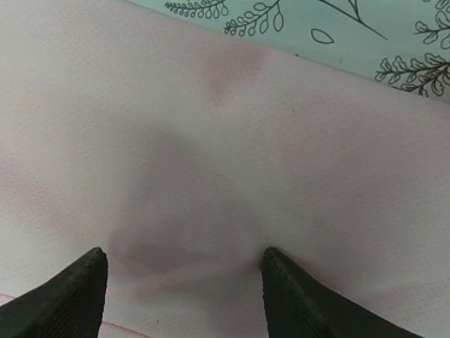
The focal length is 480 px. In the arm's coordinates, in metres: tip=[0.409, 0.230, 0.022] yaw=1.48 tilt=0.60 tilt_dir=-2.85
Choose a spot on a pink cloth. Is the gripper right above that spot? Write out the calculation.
Pink cloth: pixel (3, 123)
Spot straight below the gripper: (187, 252)
Gap right in the picture ≈ -0.065 m
Gap up in the picture ≈ 0.038 m
Picture right, in the arm's axes = (cos(yaw), sin(yaw)) = (cos(1.48), sin(1.48)) = (0.091, 0.996)
Picture up, in the arm's axes = (-sin(yaw), cos(yaw)) = (-0.996, 0.091)
Move = gap right × picture right + gap up × picture up = -0.065 × (0.091, 0.996) + 0.038 × (-0.996, 0.091) = (-0.044, -0.061) m
Target = tip + move = (0.409, 0.230) + (-0.044, -0.061) = (0.365, 0.169) m
Length of the move = √((-0.044)² + (-0.061)²) = 0.075 m
Lined up (within 0.02 m)? 0.075 ≥ 0.02, so no
